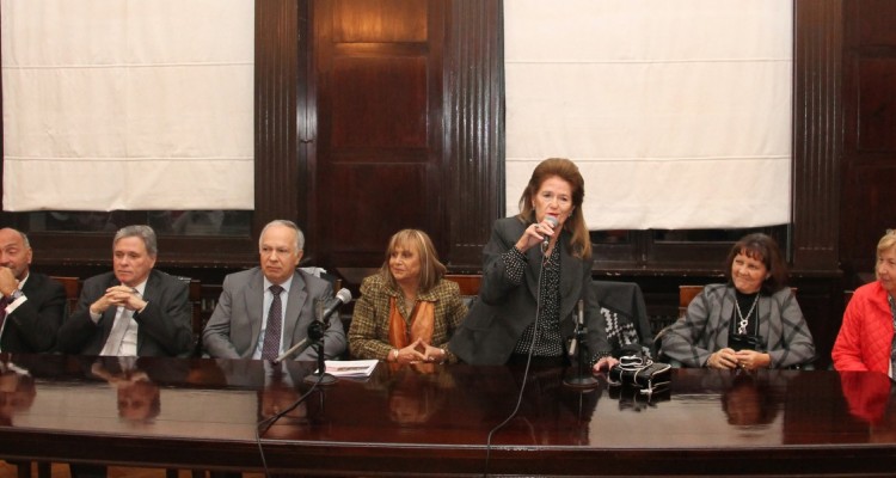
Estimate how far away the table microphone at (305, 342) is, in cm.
306.2
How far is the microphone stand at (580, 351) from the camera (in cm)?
313.7
